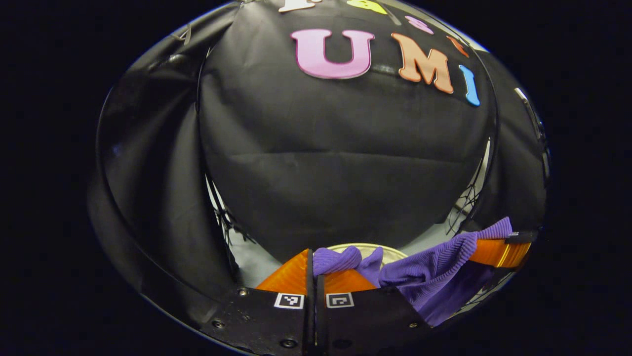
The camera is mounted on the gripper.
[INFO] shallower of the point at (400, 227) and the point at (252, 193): The point at (252, 193)
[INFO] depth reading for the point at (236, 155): 442 millimeters
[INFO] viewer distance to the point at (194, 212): 362 millimeters
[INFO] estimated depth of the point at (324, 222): 581 millimeters
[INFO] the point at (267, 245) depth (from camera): 617 millimeters
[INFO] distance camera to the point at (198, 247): 340 millimeters
